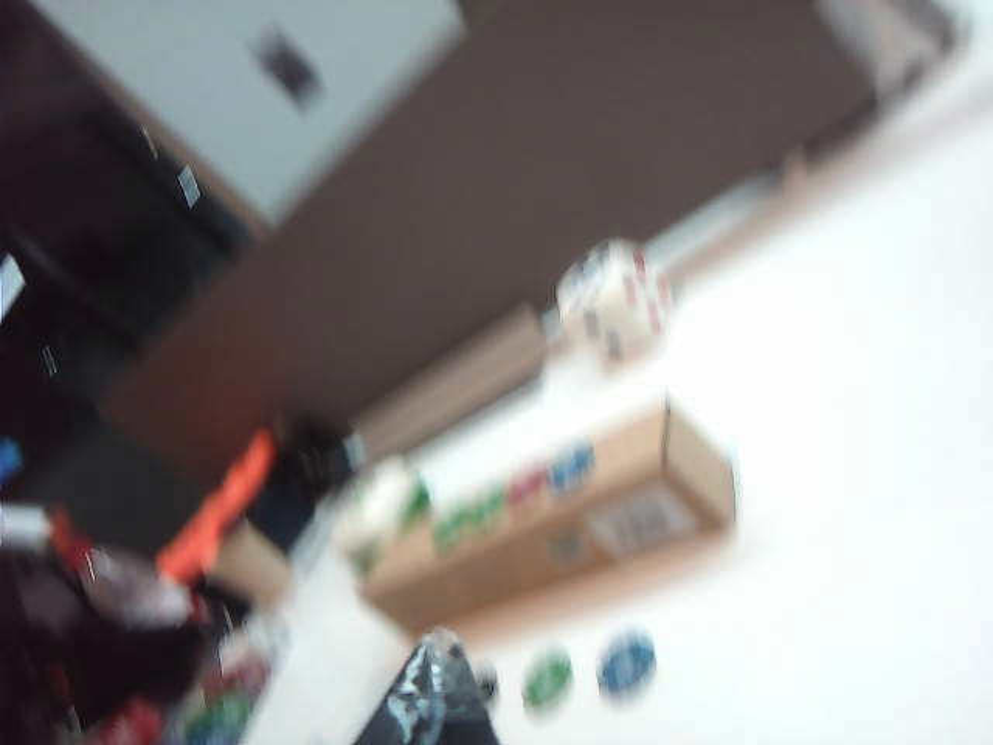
Horizontal alignment with the box located at (x=528, y=544) requires moving which way, left or right?
right
what's the forward distance to the box located at (x=528, y=544) from the fingertips along the gripper's pointing direction
roughly 269mm
